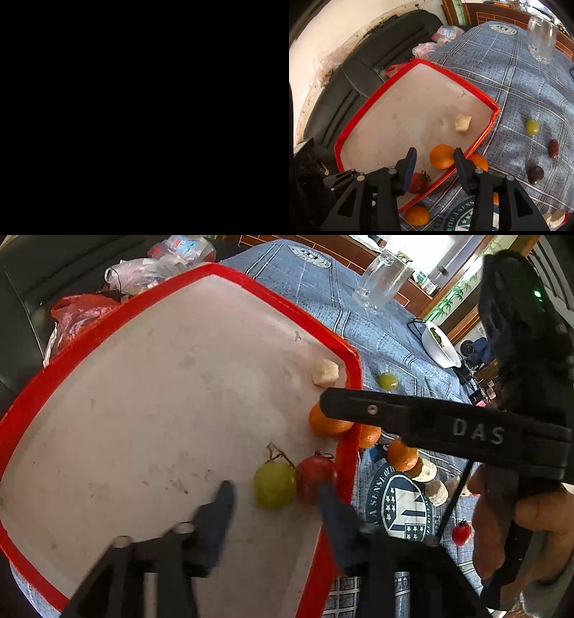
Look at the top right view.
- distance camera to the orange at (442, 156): 10.4 centimetres
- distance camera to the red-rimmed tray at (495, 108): 14.0 centimetres
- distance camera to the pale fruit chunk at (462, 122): 14.4 centimetres
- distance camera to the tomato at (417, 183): 12.4 centimetres
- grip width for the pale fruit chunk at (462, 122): 2.0 centimetres
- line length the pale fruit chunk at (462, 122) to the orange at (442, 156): 6.1 centimetres
